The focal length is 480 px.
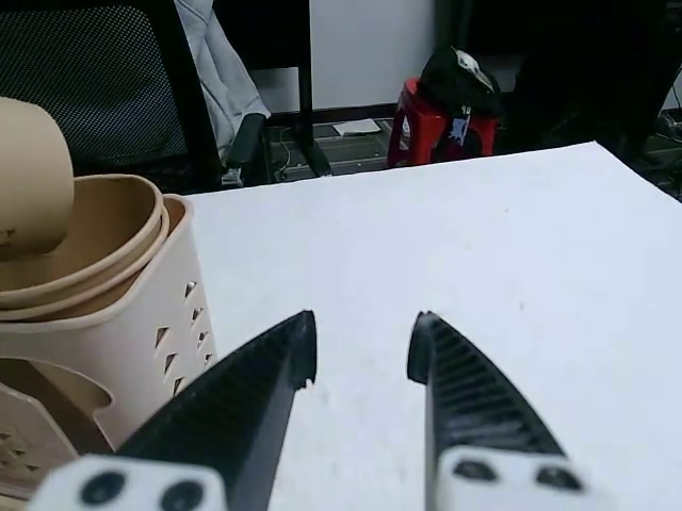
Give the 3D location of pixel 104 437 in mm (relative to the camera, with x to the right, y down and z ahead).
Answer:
(-101, 74, 198)

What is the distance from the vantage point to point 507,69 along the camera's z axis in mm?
2026

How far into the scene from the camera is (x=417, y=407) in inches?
11.85

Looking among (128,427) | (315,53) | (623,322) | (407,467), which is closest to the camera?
(128,427)

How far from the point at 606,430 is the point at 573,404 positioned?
0.023 meters

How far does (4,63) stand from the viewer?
1.781 ft

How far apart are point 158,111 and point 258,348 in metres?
0.600

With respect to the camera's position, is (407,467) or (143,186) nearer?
(143,186)

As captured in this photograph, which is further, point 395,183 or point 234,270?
point 395,183

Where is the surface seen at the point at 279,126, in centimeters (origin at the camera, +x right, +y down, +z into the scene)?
(-32.0, -57.6, 213.5)

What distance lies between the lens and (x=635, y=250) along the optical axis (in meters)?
0.421

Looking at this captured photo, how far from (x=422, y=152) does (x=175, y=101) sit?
0.977 m

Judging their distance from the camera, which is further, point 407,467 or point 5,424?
point 407,467

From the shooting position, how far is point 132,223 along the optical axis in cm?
20.2

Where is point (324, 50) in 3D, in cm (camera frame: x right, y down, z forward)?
(-11.0, -82.7, 193.9)

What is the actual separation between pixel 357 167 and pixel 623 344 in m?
1.610

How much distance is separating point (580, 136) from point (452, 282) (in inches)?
75.13

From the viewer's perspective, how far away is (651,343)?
34.2 centimetres

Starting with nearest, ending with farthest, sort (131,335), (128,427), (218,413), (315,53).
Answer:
(218,413) < (131,335) < (128,427) < (315,53)

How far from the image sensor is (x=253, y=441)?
0.086 metres

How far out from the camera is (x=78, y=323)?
14.5 cm

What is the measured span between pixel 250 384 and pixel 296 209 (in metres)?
0.370

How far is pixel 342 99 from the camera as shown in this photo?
2104 millimetres
